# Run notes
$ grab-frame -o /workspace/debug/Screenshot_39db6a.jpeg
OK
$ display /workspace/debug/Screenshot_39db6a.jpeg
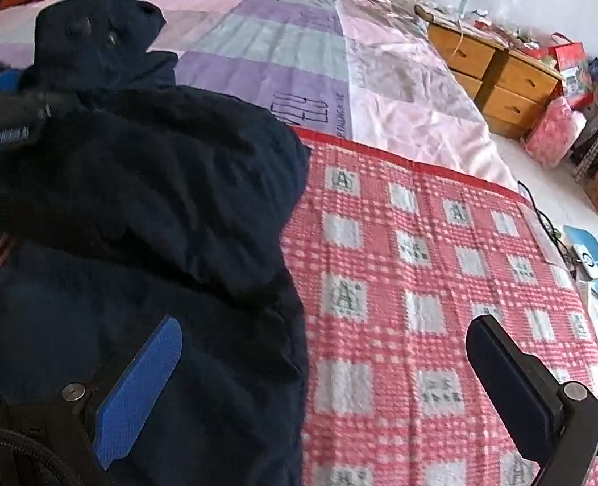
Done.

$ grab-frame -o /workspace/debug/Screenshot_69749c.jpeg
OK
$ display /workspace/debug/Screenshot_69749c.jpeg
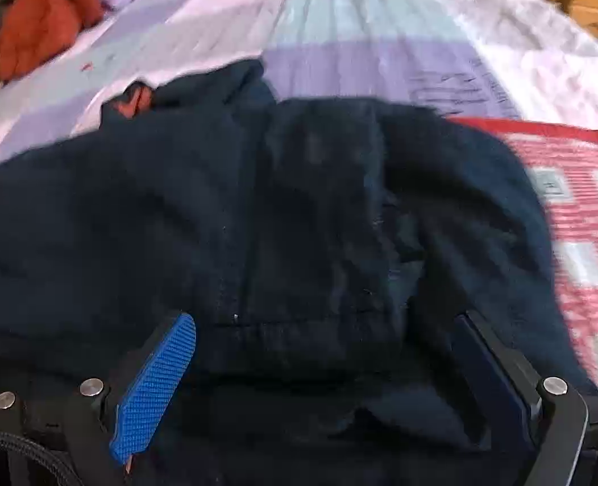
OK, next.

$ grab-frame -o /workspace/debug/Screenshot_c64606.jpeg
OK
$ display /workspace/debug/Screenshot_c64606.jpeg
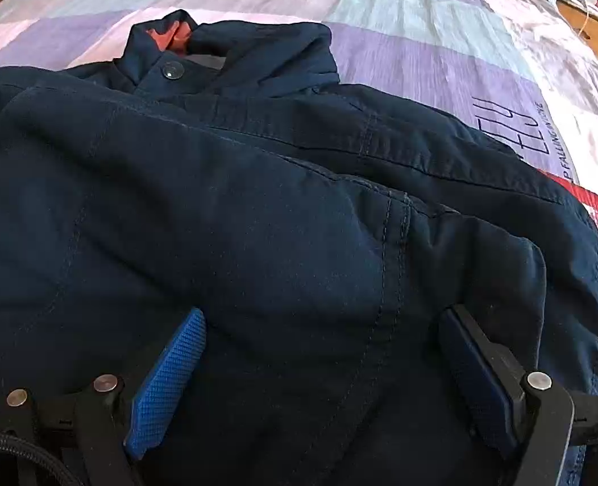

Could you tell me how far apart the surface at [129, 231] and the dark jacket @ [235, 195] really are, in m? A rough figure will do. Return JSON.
{"estimate_m": 0.04}
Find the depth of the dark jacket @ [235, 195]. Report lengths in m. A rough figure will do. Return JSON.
{"estimate_m": 0.11}
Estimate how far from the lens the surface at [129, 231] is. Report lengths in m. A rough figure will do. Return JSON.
{"estimate_m": 0.12}
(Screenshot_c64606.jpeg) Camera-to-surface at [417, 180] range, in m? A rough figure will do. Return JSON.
{"estimate_m": 0.15}
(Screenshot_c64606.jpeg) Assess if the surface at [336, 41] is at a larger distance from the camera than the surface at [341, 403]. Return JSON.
{"estimate": true}
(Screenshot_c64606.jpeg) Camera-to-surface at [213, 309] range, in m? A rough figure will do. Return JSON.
{"estimate_m": 0.11}
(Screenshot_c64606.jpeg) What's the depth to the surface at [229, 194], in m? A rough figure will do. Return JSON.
{"estimate_m": 0.11}
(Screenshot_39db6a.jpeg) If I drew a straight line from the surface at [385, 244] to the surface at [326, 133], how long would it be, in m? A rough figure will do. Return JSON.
{"estimate_m": 0.20}
